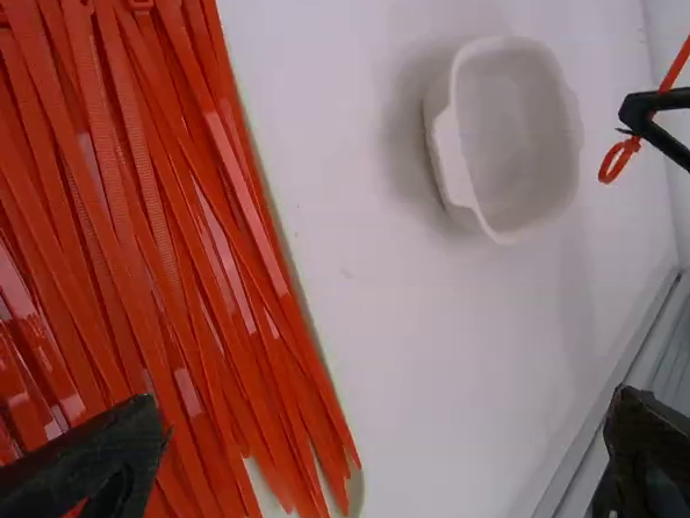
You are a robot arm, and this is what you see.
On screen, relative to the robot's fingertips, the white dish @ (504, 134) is higher.
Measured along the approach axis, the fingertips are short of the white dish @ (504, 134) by 13.2 in.
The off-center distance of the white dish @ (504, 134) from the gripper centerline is 4.3 in right.
